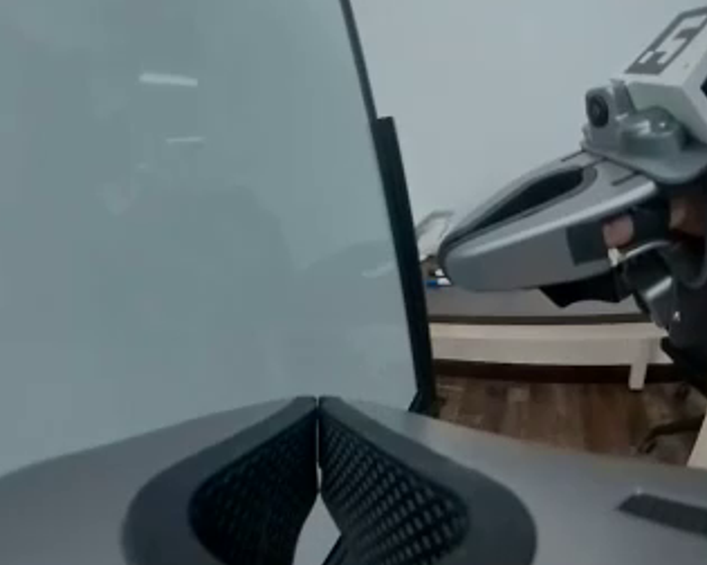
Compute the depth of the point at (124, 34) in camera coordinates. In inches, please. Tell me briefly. The point at (124, 34) sits 4 inches from the camera.
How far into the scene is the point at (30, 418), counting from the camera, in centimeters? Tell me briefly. The estimated depth of the point at (30, 418) from the camera is 9 centimeters.
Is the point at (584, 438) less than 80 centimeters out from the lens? no
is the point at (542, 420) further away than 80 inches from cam no
